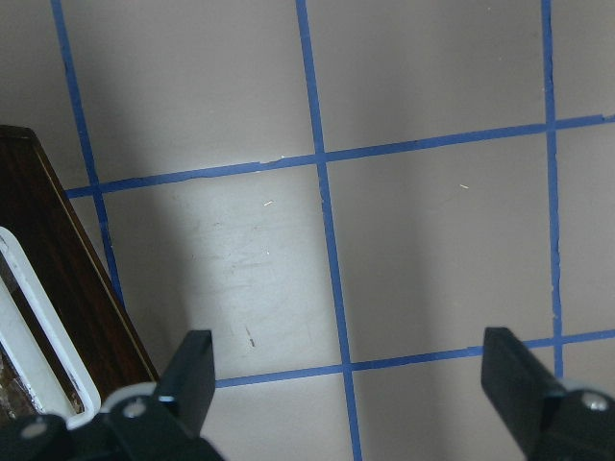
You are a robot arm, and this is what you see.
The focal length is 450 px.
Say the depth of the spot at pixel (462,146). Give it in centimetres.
Somewhere near 46.0 cm.
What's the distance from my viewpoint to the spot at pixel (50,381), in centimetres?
33.8 cm or so.
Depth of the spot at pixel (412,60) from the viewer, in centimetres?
The depth is 44.5 cm.
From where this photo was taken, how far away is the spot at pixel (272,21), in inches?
17.2 in or so.
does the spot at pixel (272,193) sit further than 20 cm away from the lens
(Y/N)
Y
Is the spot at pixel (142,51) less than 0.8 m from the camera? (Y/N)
Y
